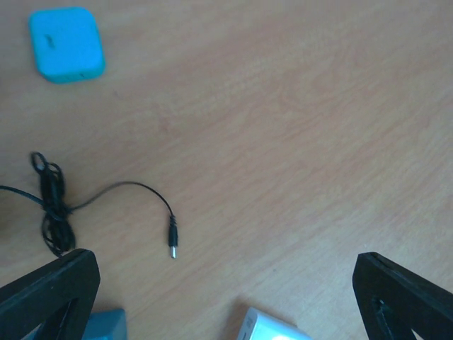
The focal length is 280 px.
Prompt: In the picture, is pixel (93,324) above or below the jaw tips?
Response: below

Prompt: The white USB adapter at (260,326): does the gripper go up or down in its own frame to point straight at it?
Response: down

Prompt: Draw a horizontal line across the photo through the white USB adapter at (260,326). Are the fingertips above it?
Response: yes

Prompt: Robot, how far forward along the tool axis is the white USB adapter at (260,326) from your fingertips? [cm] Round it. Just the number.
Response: 7

